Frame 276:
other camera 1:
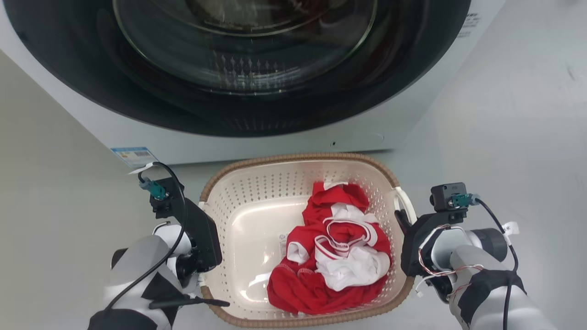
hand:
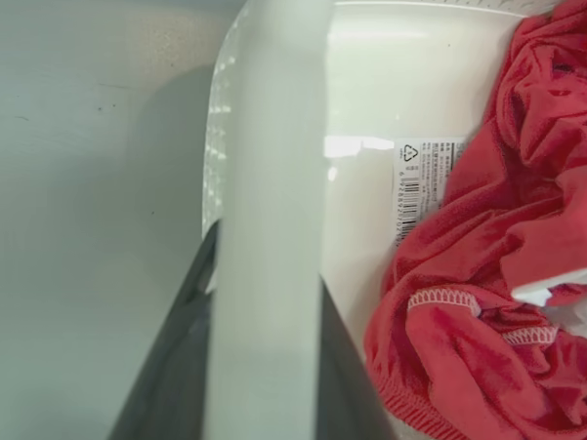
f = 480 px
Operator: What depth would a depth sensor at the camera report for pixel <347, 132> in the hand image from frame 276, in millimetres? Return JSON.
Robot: {"result_mm": 227}
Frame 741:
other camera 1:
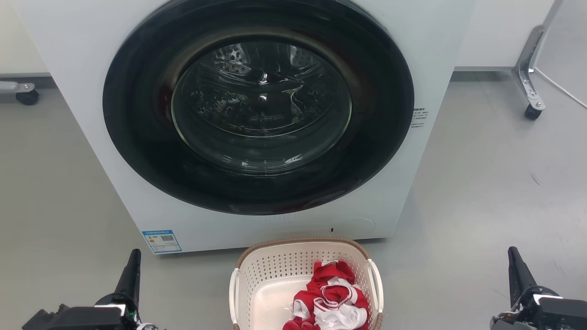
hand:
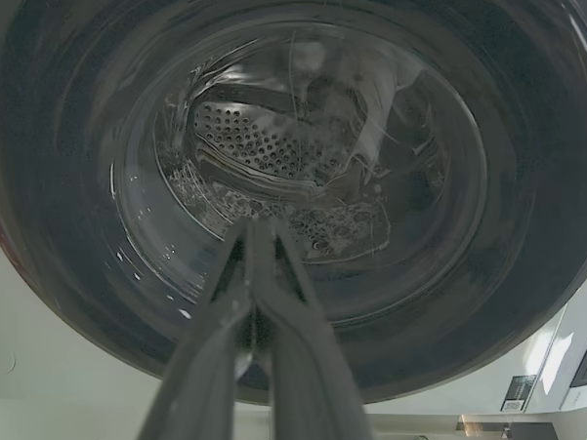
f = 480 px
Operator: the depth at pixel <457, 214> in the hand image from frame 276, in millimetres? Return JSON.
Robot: {"result_mm": 233}
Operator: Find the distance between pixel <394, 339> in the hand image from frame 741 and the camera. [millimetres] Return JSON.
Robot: {"result_mm": 472}
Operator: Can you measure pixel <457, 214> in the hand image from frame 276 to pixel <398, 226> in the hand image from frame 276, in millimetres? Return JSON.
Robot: {"result_mm": 28}
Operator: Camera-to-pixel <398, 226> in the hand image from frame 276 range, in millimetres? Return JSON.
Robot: {"result_mm": 240}
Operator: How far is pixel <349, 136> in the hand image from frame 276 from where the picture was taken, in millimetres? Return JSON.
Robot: {"result_mm": 228}
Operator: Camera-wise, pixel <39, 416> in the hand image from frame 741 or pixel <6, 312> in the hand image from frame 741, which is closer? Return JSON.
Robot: {"result": "pixel <6, 312> in the hand image from frame 741"}
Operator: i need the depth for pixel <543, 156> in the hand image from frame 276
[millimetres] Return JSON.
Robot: {"result_mm": 219}
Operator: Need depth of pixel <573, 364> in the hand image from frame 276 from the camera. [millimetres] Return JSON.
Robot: {"result_mm": 206}
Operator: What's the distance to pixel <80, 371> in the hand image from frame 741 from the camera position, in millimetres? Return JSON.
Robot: {"result_mm": 492}
